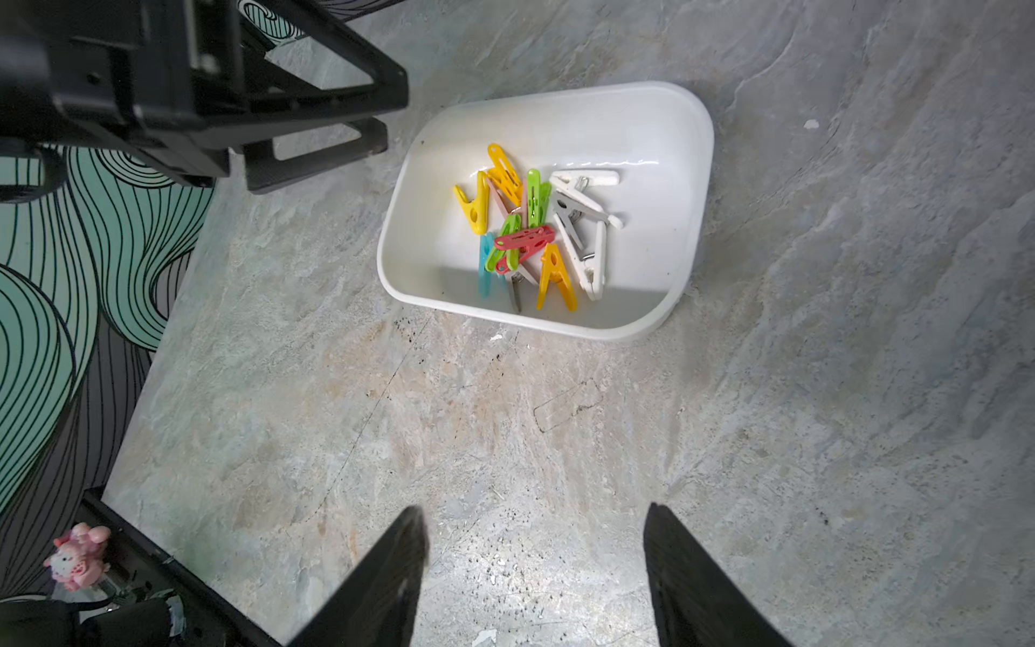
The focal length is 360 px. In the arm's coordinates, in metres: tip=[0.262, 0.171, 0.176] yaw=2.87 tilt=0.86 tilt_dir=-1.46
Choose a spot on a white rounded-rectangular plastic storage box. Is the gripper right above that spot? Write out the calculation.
White rounded-rectangular plastic storage box: pixel (637, 129)
Going straight down, the gripper lands at: (627, 479)
Error right in the image: about 0.030 m
Error up in the image: about 0.227 m
Image right, in the arm's axes = (cos(yaw), sin(yaw)) = (cos(2.87), sin(2.87)) = (-0.963, 0.268)
Image up, in the arm's axes = (-sin(yaw), cos(yaw)) = (-0.268, -0.963)
Move = error right * image right + error up * image up = 0.030 * (-0.963, 0.268) + 0.227 * (-0.268, -0.963) = (-0.090, -0.211) m
Goal = tip + move = (0.262, 0.171) + (-0.090, -0.211) = (0.172, -0.040) m
Length of the move = sqrt((-0.090)^2 + (-0.211)^2) = 0.229 m
Lined up (within 0.02 m)? 0.229 >= 0.02, so no
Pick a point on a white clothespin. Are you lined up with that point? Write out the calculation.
White clothespin: pixel (569, 180)
Going straight down, the gripper lands at: (627, 479)
Error right in the image: about -0.032 m
Error up in the image: about 0.227 m
Image right, in the arm's axes = (cos(yaw), sin(yaw)) = (cos(2.87), sin(2.87)) = (-0.963, 0.268)
Image up, in the arm's axes = (-sin(yaw), cos(yaw)) = (-0.268, -0.963)
Move = error right * image right + error up * image up = -0.032 * (-0.963, 0.268) + 0.227 * (-0.268, -0.963) = (-0.030, -0.227) m
Goal = tip + move = (0.262, 0.171) + (-0.030, -0.227) = (0.232, -0.056) m
Length of the move = sqrt((-0.030)^2 + (-0.227)^2) = 0.229 m
Lined up (within 0.02 m)? 0.229 >= 0.02, so no
